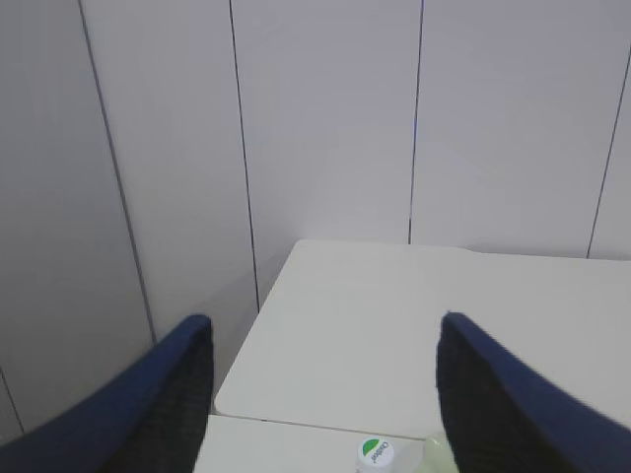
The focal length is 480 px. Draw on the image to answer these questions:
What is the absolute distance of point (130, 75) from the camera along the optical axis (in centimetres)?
111.3

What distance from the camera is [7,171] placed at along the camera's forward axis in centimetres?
91.9

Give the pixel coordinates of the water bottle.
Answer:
[375,454]

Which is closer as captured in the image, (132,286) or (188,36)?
(188,36)

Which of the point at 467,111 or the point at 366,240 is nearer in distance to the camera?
the point at 467,111

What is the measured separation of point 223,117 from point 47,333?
0.60 meters

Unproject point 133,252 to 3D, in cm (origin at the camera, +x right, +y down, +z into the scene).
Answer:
(-48.6, 8.6, 129.9)

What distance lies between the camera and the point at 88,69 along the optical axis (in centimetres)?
109.4

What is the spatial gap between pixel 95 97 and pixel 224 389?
29.66 inches

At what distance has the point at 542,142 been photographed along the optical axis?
1.03 m

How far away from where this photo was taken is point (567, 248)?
1.12 meters

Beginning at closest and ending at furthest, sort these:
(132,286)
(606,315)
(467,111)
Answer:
(606,315)
(467,111)
(132,286)

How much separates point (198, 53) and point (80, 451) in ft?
3.62

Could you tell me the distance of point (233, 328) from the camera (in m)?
1.37

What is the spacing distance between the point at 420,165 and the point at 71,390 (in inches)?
37.51

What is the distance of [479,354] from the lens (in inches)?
3.74

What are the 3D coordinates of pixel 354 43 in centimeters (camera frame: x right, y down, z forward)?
(8.0, -36.5, 100.4)

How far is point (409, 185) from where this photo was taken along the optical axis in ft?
3.66
